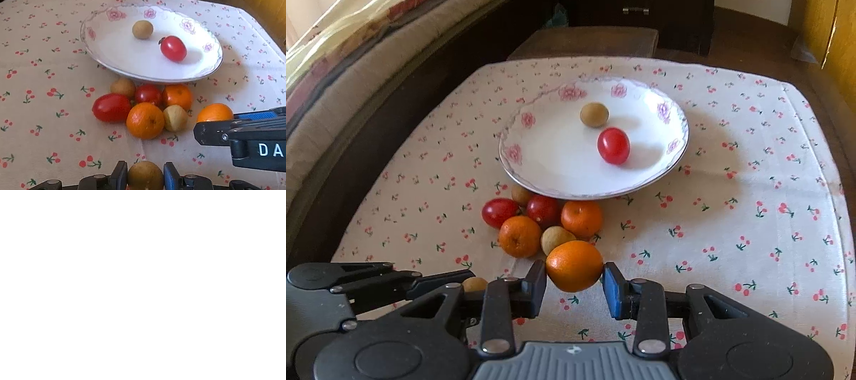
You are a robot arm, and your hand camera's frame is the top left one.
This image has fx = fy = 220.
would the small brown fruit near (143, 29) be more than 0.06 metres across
No
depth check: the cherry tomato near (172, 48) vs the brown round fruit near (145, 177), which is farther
The cherry tomato
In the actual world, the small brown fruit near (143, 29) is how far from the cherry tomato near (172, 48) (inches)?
Around 2.2 inches
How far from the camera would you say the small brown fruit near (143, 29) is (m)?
Around 0.275 metres
